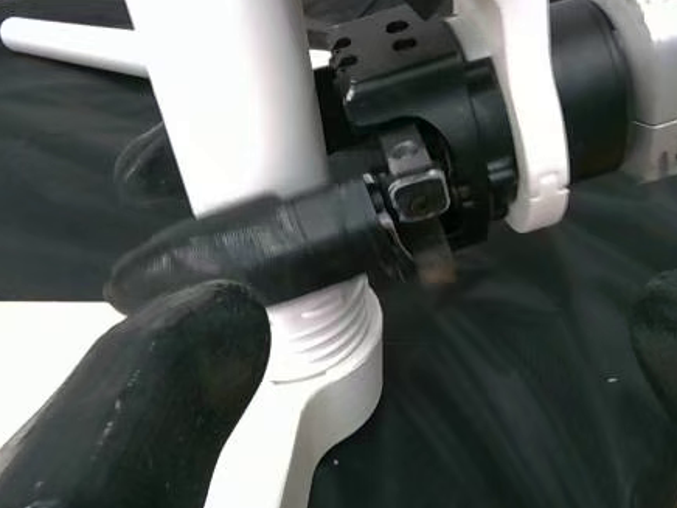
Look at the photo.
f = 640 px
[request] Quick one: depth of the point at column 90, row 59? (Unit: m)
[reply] 0.419m
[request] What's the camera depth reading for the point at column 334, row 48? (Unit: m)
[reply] 0.147m
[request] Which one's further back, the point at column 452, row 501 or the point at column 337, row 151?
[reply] the point at column 452, row 501
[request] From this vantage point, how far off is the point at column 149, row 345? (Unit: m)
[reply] 0.074m
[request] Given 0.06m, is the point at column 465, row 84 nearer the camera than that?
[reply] no
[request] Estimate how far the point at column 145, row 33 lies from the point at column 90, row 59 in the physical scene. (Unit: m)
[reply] 0.305m
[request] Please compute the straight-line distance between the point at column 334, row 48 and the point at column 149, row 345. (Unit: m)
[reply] 0.095m
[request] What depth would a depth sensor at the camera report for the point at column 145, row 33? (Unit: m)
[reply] 0.145m
